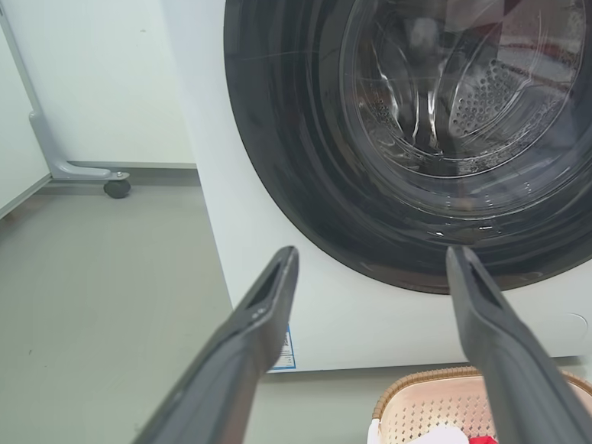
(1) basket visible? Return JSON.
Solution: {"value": true}
